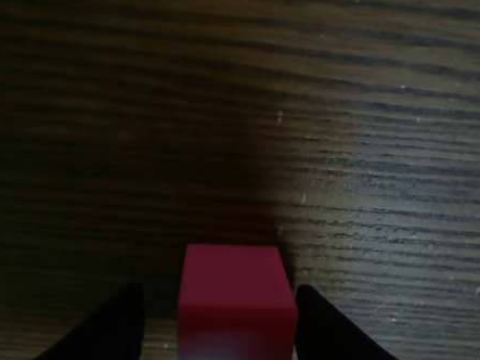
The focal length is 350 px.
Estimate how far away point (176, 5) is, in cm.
8.2
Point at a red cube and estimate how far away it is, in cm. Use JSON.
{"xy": [237, 308], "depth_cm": 7.6}
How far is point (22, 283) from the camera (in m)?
0.103
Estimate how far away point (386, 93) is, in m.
0.087
